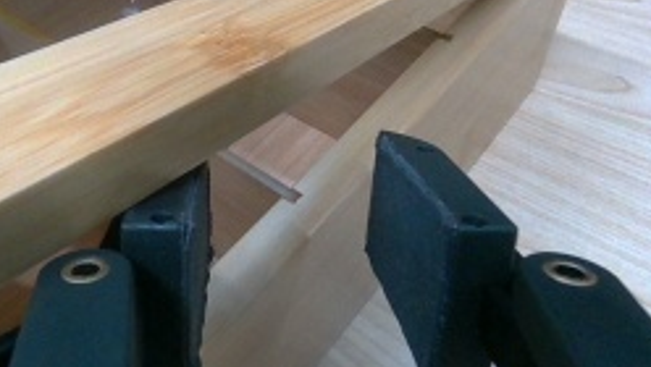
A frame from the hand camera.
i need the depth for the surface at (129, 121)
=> The range from the camera to the surface at (129, 121) is 7 centimetres.
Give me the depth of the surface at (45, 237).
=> Looking through the camera, the surface at (45, 237) is about 7 centimetres away.
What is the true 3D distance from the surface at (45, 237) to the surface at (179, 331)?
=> As the crow flies, the surface at (45, 237) to the surface at (179, 331) is 2 centimetres.
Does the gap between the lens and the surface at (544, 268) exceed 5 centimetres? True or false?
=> True
